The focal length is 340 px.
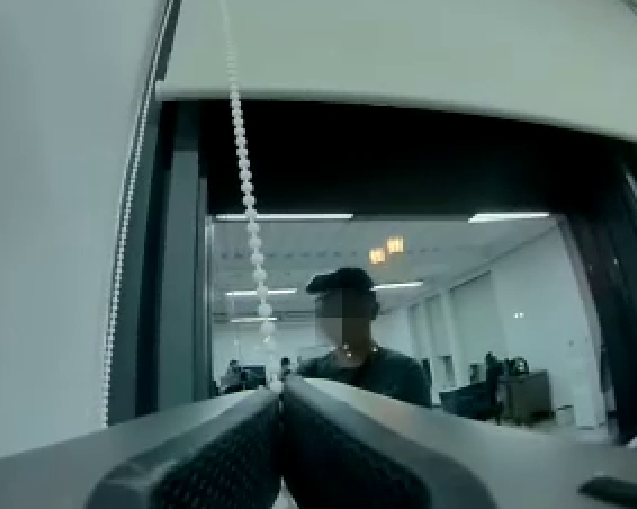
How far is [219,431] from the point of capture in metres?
0.075

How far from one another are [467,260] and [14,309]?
13.813ft

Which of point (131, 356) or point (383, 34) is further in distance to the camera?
point (383, 34)

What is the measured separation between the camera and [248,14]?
14.04 inches

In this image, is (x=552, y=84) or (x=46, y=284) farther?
(x=552, y=84)

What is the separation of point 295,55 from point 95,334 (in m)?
0.343

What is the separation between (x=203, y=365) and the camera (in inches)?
11.59

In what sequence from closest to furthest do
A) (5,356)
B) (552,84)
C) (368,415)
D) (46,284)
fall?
(368,415), (5,356), (46,284), (552,84)

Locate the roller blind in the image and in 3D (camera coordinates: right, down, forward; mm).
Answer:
(451, 25), at (207, -333, 431)

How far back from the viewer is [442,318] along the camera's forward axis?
410.2 centimetres

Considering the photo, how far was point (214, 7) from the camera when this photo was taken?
35.1 centimetres

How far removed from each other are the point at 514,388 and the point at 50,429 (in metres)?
4.797

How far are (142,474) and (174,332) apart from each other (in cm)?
25.6

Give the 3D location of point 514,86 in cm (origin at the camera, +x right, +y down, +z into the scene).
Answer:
(27.3, -22.1, 40.6)

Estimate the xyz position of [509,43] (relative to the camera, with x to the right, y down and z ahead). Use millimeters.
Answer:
(313, -323, 452)

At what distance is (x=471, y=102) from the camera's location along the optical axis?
0.372 meters

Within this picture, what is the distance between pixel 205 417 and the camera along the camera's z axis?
8.1cm

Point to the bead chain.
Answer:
(244, 181)

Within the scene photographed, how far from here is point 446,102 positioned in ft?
1.192
